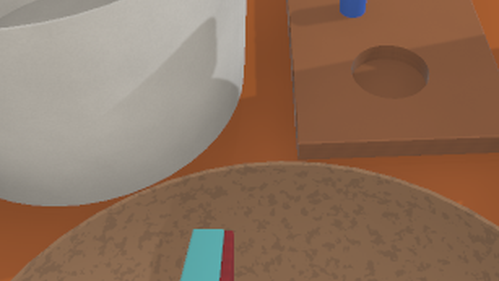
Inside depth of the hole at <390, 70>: 0.8 cm
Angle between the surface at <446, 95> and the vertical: 90 deg
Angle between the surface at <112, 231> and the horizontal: 84 deg
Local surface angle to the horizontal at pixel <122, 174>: 85 deg
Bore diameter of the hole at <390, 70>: 3.2 cm
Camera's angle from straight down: 40 deg
